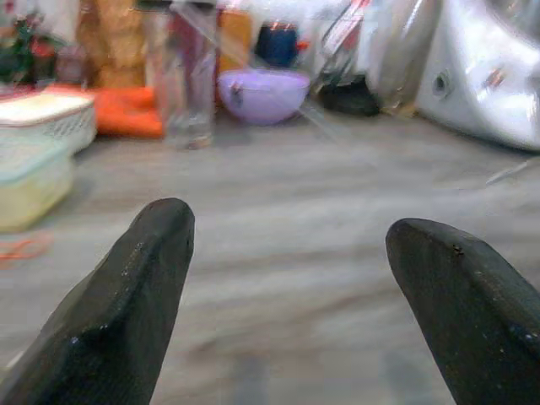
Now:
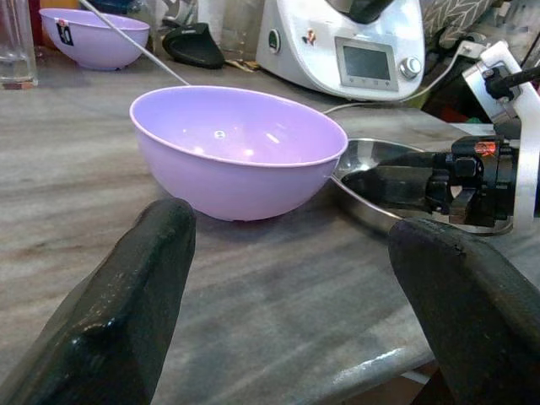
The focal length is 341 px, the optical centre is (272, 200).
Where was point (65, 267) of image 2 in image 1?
[231, 380]
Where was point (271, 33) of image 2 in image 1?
[437, 77]
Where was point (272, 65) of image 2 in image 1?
[436, 112]
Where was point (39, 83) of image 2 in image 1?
[212, 141]
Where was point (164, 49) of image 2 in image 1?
[320, 100]
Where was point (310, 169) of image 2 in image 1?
out of view
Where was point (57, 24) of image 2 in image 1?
[231, 88]
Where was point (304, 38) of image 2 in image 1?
[483, 82]
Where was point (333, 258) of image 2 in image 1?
out of view
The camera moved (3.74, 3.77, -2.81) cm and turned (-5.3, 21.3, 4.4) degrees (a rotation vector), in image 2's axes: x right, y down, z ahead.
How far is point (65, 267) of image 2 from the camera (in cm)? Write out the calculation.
Match in image 1: (231, 380)
Lens distortion: small
Without the rotation = (231, 380) rotated by (5.3, -21.3, -4.4) degrees = (110, 367)
Disparity in y = 367 - 267 = 100 px
Pixels from centre = 367 - 200 = 167 px
Depth = (focal length * move down - pixels from centre * move ahead) / disparity = (341 * 3.77 - 167 * (-2.81)) / 100 = (1285.57 - (-469.27)) / 100 = 1754.84 / 100 = 17.5 cm
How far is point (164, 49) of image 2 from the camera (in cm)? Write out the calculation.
Match in image 1: (320, 100)
Lens distortion: small
Without the rotation = (320, 100) rotated by (5.3, -21.3, -4.4) degrees = (181, 63)
Disparity in x = 181 - 164 = 17 px
Pixels from centre = 181 - 272 = -91 px
Depth = (focal length * move right - pixels from centre * move ahead) / disparity = (341 * 3.74 - (-91) * (-2.81)) / 17 = (1275.34 - 255.71) / 17 = 1019.63 / 17 = 60.0 cm
